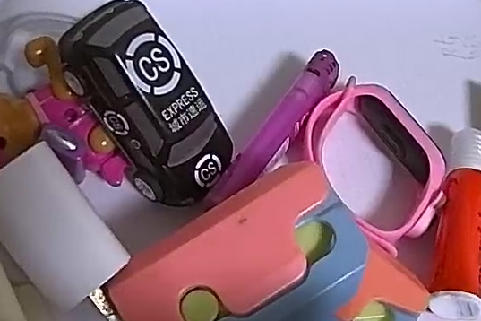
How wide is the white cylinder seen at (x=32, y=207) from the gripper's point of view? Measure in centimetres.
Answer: approx. 2.6 centimetres
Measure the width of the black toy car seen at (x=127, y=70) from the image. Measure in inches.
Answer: approx. 1.3 inches
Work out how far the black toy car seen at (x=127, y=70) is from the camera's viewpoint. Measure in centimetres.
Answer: approx. 16.0 centimetres
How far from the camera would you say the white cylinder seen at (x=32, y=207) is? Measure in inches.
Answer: approx. 5.8 inches
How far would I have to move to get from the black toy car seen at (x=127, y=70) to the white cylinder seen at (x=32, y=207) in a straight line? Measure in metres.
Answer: approx. 0.049 metres
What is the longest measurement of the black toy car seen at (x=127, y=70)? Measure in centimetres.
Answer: approx. 7.0 centimetres
